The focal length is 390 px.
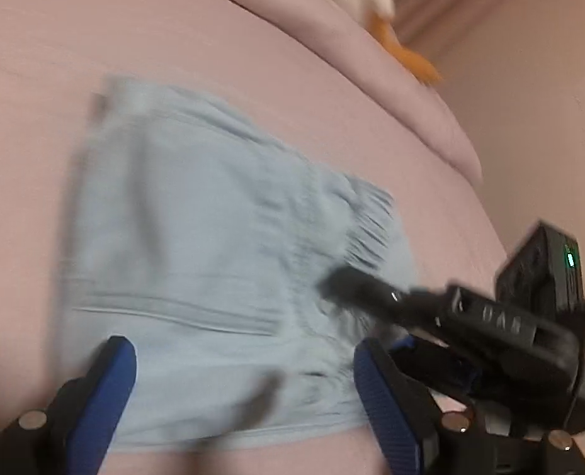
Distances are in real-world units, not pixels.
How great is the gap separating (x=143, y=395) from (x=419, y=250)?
0.371 meters

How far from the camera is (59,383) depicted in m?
0.116

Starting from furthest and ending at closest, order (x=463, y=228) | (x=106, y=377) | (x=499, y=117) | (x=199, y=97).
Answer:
(x=499, y=117) > (x=463, y=228) > (x=199, y=97) > (x=106, y=377)

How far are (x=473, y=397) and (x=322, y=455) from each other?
8.5 cm

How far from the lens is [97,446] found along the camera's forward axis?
0.243 ft

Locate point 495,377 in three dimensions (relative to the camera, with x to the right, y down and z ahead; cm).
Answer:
(10.2, 6.8, 16.4)

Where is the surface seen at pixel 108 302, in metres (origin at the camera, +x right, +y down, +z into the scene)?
(-0.074, 0.026, 0.142)

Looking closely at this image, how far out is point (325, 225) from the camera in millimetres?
274

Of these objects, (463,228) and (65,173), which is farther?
(463,228)

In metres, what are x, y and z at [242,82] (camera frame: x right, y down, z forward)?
(-0.047, -0.157, 0.365)

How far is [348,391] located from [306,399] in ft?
0.116

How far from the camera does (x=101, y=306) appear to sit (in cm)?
14.0

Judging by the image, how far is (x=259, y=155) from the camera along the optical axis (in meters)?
0.261

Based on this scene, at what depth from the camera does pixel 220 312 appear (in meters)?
0.175

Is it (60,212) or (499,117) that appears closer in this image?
(60,212)

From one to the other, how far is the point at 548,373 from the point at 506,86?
1.573 meters

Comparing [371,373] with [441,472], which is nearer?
[441,472]

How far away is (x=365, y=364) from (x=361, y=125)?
1.601ft

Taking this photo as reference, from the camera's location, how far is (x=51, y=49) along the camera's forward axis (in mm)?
202

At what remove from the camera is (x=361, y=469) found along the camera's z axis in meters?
0.196

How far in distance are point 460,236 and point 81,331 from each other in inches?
23.80

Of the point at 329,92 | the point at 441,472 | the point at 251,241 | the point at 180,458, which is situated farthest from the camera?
the point at 329,92

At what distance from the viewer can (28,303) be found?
0.400 ft
